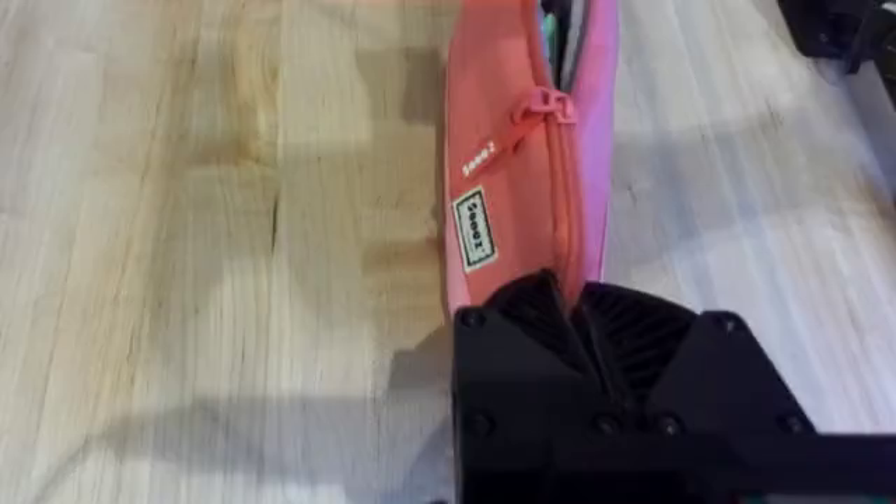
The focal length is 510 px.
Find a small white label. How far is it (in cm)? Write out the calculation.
Location: (476, 228)
Edge pixels: (467, 193), (481, 265)
Span in pixels = √((481 - 467)² + (265 - 193)²) = 73 px
True span ≈ 3.3 cm
Depth = focal length × true span / span in pixels = 510 × 3.3 / 73 = 23.1 cm
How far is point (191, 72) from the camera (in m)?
0.292
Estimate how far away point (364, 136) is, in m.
0.297
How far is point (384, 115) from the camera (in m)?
0.306
